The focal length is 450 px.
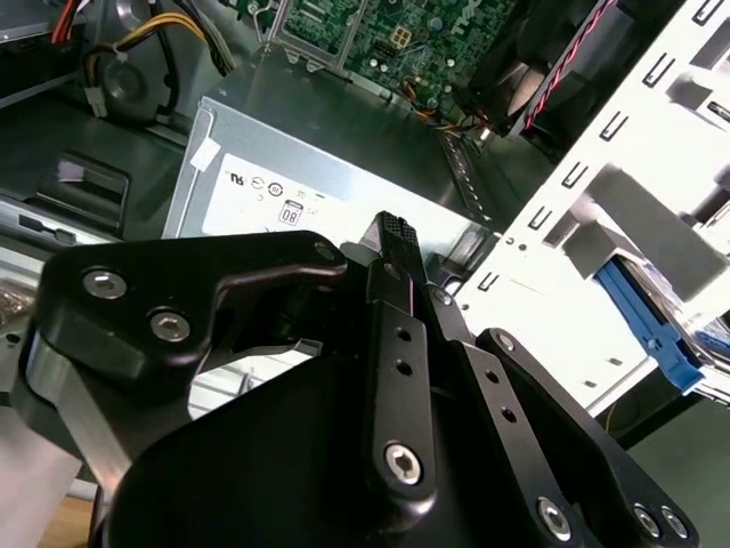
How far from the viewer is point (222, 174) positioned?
7.78 inches

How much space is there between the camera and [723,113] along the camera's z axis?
12.05 inches

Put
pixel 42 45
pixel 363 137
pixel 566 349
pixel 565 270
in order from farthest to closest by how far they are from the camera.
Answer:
pixel 566 349 > pixel 565 270 > pixel 42 45 > pixel 363 137

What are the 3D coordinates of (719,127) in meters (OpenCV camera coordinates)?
(0.252, -0.102, 0.316)

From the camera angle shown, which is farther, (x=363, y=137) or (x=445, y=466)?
(x=363, y=137)

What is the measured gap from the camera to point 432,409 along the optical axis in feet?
0.29

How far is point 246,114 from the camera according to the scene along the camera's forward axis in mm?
185

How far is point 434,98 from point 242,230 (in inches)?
6.98

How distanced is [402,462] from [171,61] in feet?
1.08

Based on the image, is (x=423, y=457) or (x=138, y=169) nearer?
(x=423, y=457)

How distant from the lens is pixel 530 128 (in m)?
0.19

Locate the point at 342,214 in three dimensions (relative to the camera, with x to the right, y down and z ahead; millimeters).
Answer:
(-10, -27, 209)

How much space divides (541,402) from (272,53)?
0.26 metres

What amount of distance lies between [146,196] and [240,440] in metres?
0.25

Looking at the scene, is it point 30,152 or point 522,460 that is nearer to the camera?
point 522,460

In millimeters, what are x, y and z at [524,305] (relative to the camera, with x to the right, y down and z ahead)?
(158, 33, 443)

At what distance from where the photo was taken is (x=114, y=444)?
63 millimetres

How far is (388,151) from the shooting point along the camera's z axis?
23.4 cm

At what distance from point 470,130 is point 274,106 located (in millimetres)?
158

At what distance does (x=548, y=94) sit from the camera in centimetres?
17.0

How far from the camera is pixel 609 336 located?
0.47 metres

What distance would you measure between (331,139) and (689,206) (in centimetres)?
32.9

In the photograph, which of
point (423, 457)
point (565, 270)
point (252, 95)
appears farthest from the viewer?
point (565, 270)
